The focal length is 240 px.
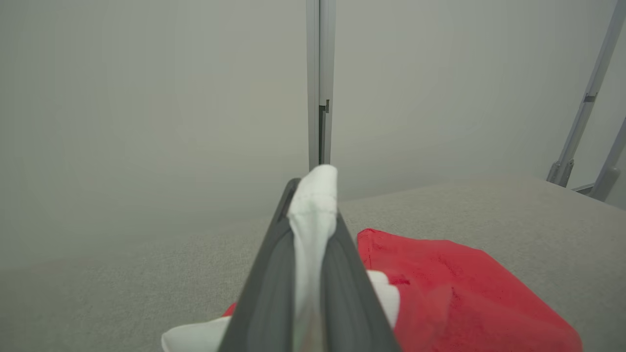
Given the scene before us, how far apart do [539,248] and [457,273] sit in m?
0.155

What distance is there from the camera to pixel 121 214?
572mm

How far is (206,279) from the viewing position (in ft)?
0.891

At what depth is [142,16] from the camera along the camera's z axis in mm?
441

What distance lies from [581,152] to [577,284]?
1.107 meters

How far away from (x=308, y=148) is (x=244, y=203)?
230 millimetres

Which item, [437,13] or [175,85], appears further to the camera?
[437,13]

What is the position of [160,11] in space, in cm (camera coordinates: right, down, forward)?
(-29.3, -30.6, 44.7)

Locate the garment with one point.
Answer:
[454, 288]

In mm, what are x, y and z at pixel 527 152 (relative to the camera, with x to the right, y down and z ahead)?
(842, -69, 910)

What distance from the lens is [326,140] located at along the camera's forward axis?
660mm

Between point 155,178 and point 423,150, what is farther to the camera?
point 423,150

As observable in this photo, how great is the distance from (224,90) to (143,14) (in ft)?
0.651

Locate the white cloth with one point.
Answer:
(313, 215)

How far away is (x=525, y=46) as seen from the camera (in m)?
0.711

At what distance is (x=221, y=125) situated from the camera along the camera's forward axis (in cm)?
56.0

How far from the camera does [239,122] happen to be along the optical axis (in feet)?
1.867

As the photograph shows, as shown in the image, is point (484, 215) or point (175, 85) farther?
point (175, 85)

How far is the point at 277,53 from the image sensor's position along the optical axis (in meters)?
0.535
